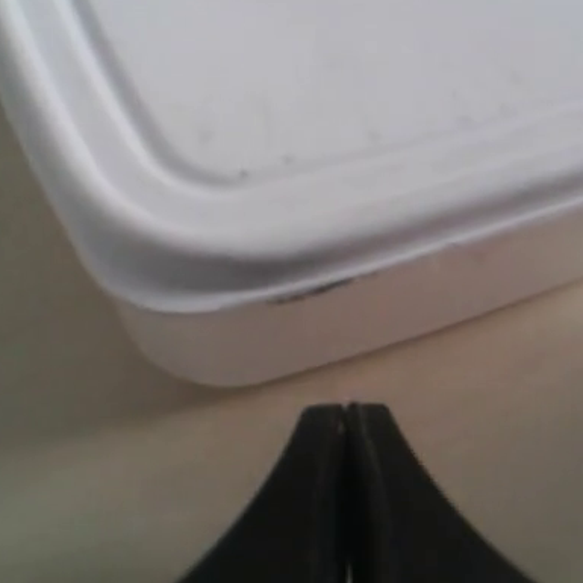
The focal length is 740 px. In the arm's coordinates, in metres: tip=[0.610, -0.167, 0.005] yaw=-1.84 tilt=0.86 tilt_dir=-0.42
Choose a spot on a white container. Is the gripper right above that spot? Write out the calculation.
White container: pixel (315, 150)
Where the gripper would land: (317, 498)
Gap right in the image ≈ -0.010 m
Gap up in the image ≈ 0.037 m
Image right, in the arm's axes = (cos(yaw), sin(yaw)) = (cos(-1.84), sin(-1.84)) = (-0.266, -0.964)
Image up, in the arm's axes = (-sin(yaw), cos(yaw)) = (0.964, -0.266)
Move = gap right · image right + gap up · image up = -0.010 · (-0.266, -0.964) + 0.037 · (0.964, -0.266) = (0.038, 0.000) m
Goal = tip + move = (0.610, -0.167) + (0.038, 0.000) = (0.648, -0.167) m
Length of the move = √(0.038² + 0.000²) = 0.038 m
Lined up (within 0.02 m)? 0.038 ≥ 0.02, so no
